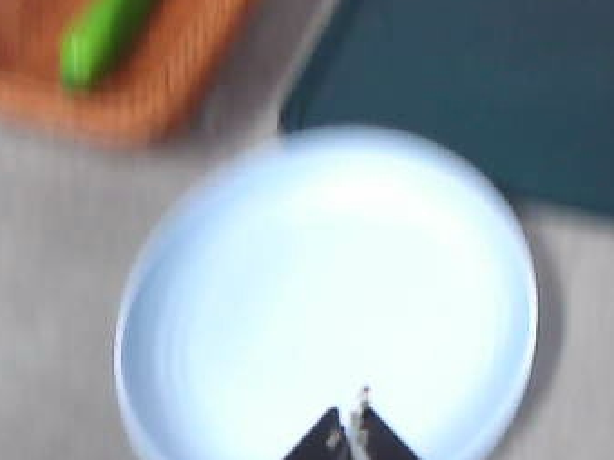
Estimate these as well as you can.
Prompt: Estimate the camera's range to the pepper seen at (115, 2). Round it.
Response: approx. 20 in

Prompt: How much is the distance from the point at (111, 314) to the pepper seen at (115, 2)? Round it.
Response: approx. 7 in

Prompt: Distance to the point at (212, 75) exceeds distance to the point at (287, 178) by how much? Round it.
Response: approx. 3 in

Prompt: What's the distance from my viewpoint to the tray seen at (571, 84)? Round it.
Response: approx. 17 in

Prompt: From where this photo was taken, how far away is the plate seen at (317, 292)? Round it.
Response: approx. 16 in

Prompt: Now find how far the point at (19, 354) is from the plate seen at (317, 292). Round it.
Response: approx. 6 in

Prompt: How far into the scene is the point at (111, 314), counting from the camera? Round it.
Response: approx. 17 in

Prompt: distance from camera to the point at (464, 115)? Round it.
Response: approx. 17 in

